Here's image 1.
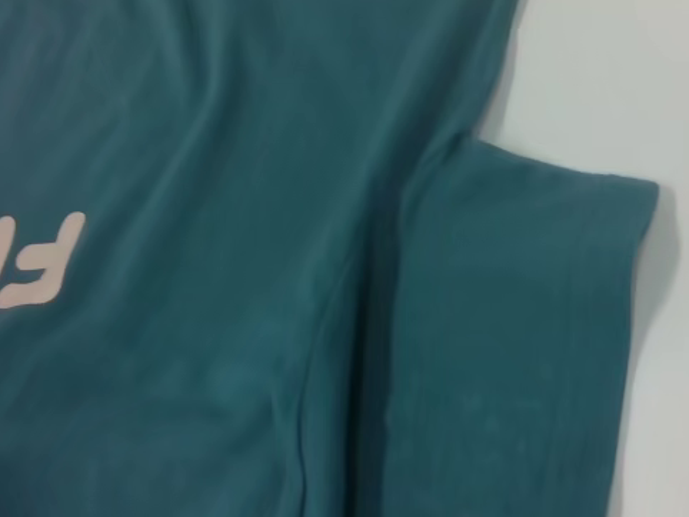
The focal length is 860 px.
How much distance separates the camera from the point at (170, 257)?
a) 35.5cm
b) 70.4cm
a
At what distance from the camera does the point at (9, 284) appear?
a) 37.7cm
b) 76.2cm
a
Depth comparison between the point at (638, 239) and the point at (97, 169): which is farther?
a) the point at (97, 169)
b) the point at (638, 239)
a
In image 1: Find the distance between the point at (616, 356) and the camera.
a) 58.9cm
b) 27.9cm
b
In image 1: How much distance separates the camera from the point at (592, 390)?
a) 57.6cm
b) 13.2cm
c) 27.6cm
c
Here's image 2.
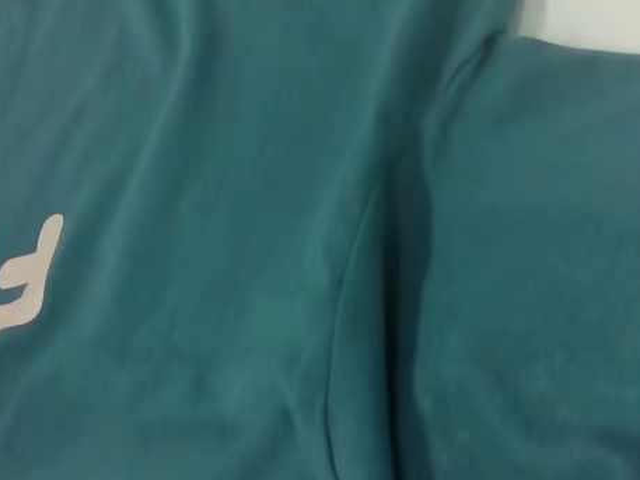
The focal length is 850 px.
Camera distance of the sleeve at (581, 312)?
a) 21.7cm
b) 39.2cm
a
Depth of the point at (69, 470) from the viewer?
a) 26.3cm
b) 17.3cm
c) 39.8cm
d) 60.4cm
a
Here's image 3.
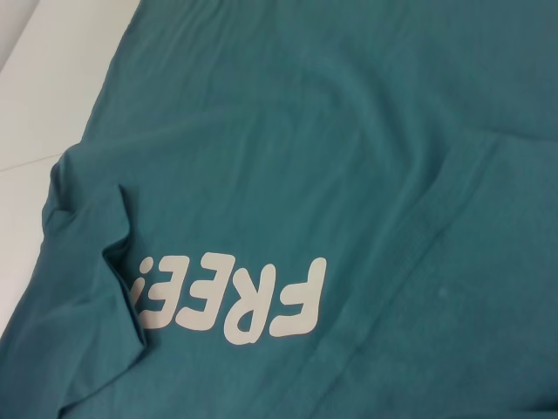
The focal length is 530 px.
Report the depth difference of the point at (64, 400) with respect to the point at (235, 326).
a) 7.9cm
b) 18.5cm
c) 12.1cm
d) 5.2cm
d
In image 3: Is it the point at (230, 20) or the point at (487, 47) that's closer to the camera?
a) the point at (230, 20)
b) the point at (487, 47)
b
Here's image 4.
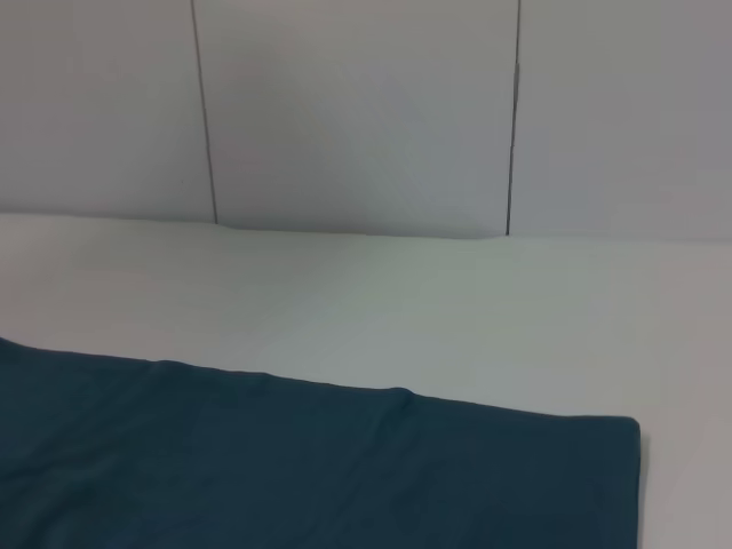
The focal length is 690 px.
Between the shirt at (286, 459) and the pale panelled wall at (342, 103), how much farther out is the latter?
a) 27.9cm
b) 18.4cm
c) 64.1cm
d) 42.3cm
d
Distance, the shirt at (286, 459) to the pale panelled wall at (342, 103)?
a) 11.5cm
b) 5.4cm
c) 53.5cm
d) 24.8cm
c
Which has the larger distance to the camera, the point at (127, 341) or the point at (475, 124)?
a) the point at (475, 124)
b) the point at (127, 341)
a
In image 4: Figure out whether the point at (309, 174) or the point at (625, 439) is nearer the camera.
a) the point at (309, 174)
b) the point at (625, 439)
b
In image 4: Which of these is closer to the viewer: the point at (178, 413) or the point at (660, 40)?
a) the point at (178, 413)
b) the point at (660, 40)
a
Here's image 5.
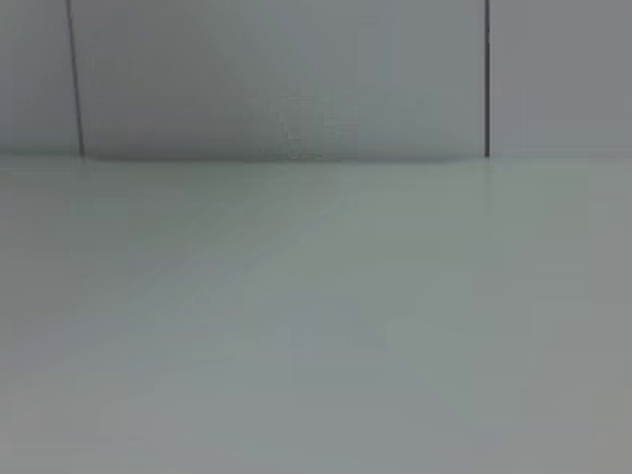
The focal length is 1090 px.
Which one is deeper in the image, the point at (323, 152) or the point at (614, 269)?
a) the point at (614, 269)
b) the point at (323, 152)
b
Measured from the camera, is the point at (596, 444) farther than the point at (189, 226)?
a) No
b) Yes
a
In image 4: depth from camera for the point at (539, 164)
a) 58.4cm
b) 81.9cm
b
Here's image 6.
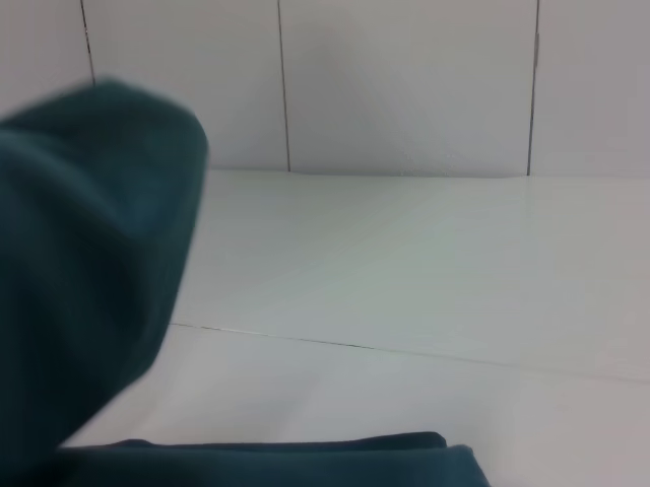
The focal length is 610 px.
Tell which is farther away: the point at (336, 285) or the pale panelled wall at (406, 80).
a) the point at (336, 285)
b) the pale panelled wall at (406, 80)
b
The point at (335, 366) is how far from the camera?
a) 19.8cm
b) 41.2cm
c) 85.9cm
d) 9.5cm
b
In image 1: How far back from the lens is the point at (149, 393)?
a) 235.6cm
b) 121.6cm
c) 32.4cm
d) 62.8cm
c
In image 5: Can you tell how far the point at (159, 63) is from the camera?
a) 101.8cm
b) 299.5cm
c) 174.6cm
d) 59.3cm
a
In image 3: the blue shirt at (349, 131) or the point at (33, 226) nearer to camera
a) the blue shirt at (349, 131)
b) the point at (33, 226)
a
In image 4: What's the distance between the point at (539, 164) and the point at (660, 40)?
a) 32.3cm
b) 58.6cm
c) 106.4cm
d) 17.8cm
d
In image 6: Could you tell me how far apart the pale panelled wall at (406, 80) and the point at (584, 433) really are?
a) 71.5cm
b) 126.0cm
a
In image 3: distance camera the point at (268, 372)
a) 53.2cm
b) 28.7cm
b
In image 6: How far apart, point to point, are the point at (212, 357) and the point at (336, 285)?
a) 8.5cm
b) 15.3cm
b
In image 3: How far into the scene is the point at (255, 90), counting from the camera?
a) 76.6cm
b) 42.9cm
b
